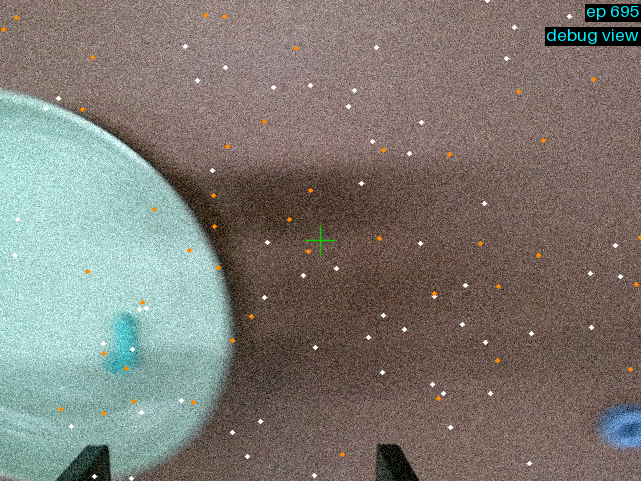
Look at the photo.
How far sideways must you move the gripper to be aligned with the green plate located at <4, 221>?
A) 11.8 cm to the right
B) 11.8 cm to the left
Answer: B
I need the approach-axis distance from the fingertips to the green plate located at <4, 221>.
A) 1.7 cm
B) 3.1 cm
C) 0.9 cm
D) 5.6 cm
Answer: D
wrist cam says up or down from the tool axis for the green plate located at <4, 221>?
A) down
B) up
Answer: B
